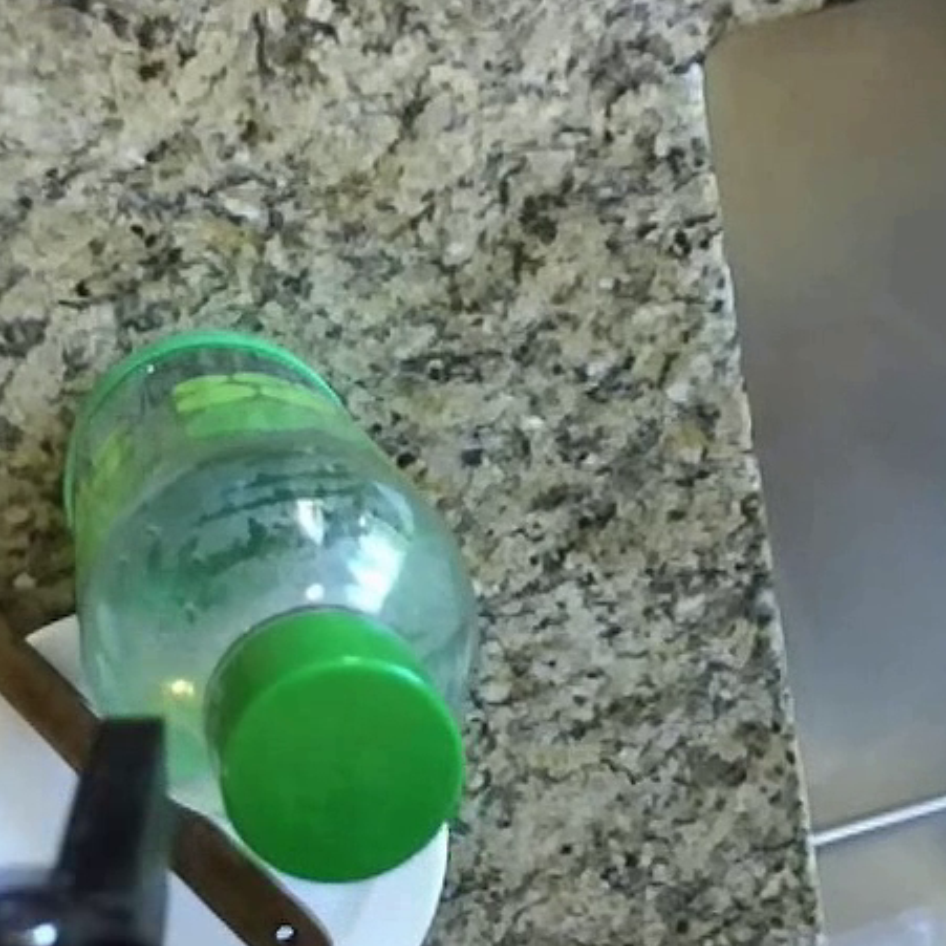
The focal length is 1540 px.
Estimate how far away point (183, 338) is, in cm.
44.1
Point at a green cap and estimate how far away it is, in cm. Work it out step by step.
Pixel: (336, 739)
Opposite edges: (253, 629), (401, 861)
Size in pixels = sqrt((401 - 253)^2 + (861 - 629)^2) = 275 px
Real size ≈ 4.7 cm
Depth = focal length * real size / size in pixels = 1540 * 4.7 / 275 = 26.3 cm
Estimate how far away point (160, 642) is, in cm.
29.5
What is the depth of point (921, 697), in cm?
76.7
